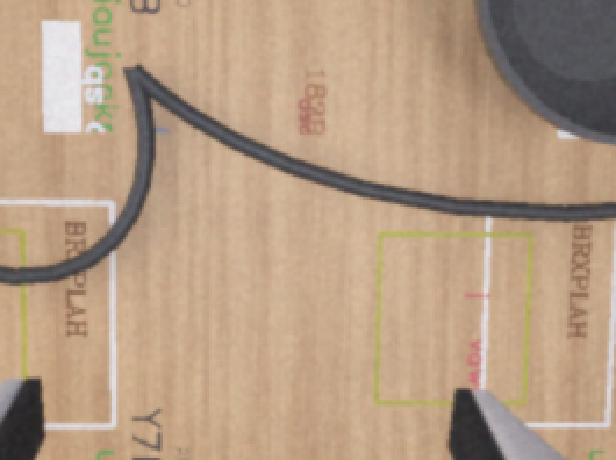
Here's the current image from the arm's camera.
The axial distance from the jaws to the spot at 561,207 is 17 centimetres.
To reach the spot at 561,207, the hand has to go right.
